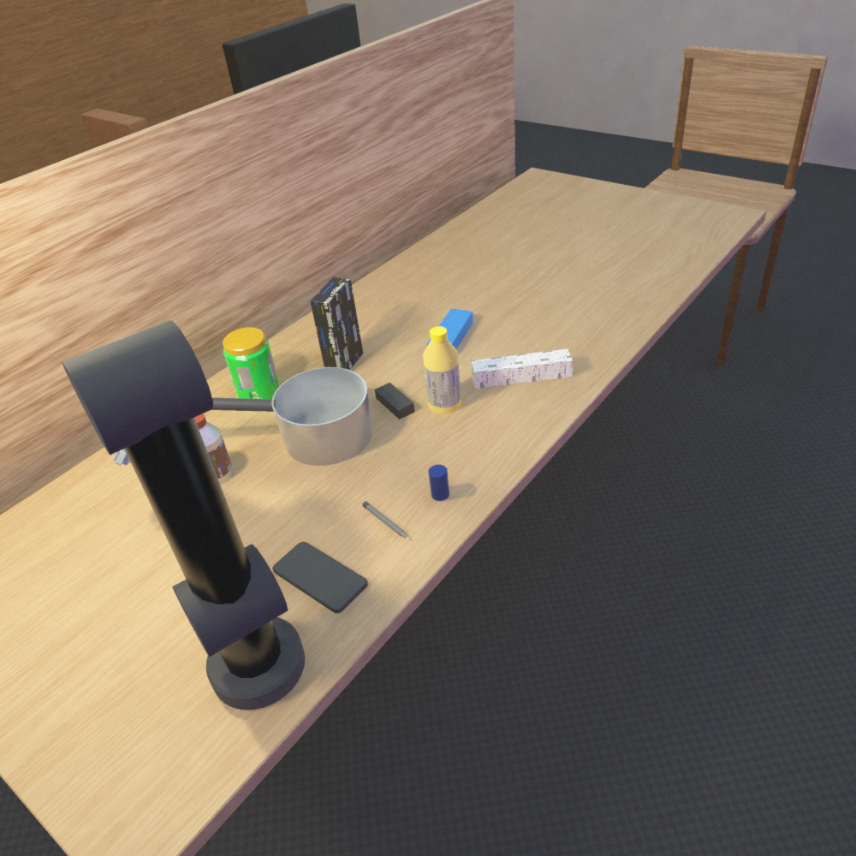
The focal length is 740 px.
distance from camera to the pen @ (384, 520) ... 1.18 m.
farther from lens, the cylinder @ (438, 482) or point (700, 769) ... Point (700, 769).
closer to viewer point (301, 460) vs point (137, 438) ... Point (137, 438).
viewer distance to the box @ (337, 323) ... 1.44 m.
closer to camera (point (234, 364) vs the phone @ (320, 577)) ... The phone @ (320, 577).
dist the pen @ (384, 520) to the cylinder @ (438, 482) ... 0.11 m.
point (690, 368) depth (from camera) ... 2.46 m.
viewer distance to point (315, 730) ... 1.59 m.
